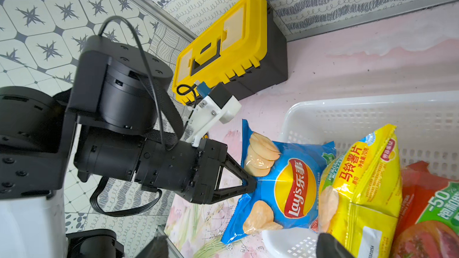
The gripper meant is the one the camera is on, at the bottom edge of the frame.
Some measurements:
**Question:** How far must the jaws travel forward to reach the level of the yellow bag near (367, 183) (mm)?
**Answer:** Around 95 mm

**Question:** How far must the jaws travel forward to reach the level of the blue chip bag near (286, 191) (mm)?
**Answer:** Around 144 mm

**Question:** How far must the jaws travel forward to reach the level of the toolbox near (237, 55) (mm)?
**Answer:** Around 422 mm

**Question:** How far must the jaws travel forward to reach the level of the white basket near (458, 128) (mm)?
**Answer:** Around 179 mm

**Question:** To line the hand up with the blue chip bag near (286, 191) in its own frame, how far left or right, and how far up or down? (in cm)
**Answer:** Right: 6.2 cm; down: 9.7 cm

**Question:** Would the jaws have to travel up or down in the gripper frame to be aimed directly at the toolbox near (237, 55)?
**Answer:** Up

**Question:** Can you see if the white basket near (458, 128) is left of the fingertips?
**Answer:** Nope

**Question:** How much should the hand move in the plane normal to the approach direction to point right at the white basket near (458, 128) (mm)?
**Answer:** Right: 295 mm; down: 25 mm

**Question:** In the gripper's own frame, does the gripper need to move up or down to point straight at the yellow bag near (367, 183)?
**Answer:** Down

